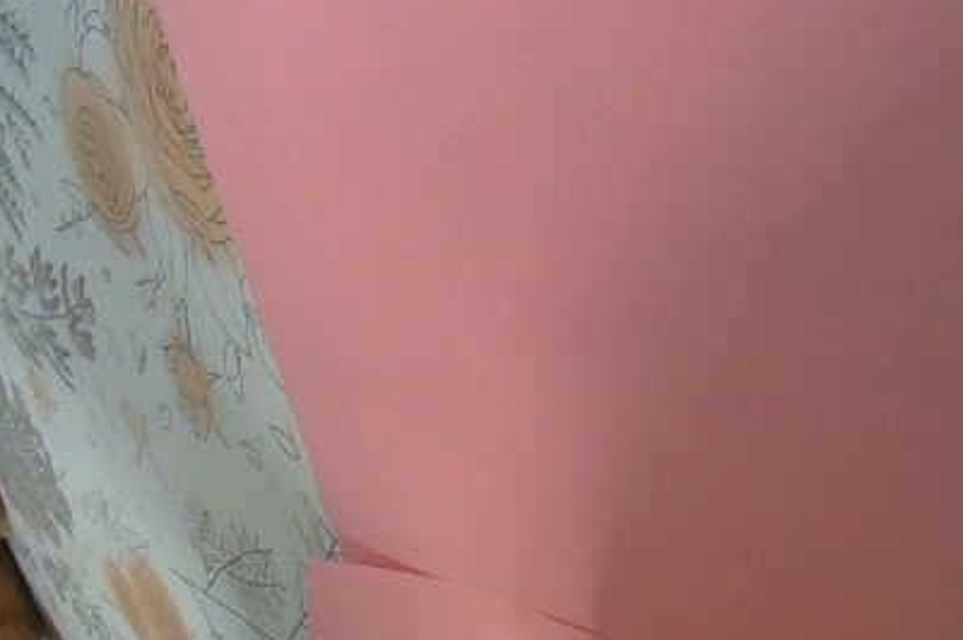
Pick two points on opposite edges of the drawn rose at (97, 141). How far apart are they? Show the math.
True span ≈ 2.9 cm
Endpoints: (80, 73), (125, 250)
Apparent span = √((125 − 80)² + (250 − 73)²) = 183 px
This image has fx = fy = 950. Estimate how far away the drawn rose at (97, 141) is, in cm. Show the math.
Distance from the camera = focal length × true span ÷ apparent span = 950 × 2.9 ÷ 183 = 15.1 cm
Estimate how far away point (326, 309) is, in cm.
10.8
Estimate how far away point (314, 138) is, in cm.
9.6
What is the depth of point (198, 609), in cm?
21.3
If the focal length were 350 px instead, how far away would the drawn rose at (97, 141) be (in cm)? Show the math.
Distance from the camera = focal length × true span ÷ apparent span = 350 × 2.9 ÷ 183 = 5.5 cm
